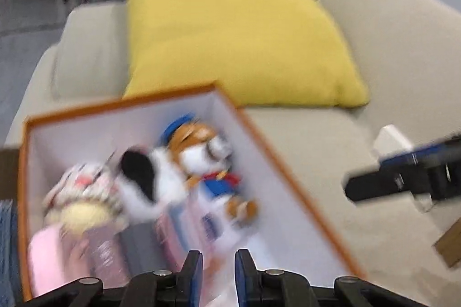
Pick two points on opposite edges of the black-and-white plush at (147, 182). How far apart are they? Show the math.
Real span ≈ 6.0 cm
Opposite edges: (118, 190), (181, 173)
Apparent span = √((181 - 118)² + (190 - 173)²) = 65 px
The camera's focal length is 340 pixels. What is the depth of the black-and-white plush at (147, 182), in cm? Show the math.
Distance from the camera = focal length · real span / apparent span = 340 · 6.0 / 65 = 31.4 cm
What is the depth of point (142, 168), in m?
0.290
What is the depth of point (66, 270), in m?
0.182
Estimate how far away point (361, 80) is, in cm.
60.2
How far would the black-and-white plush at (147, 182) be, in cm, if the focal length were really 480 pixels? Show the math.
Distance from the camera = focal length · real span / apparent span = 480 · 6.0 / 65 = 44.3 cm
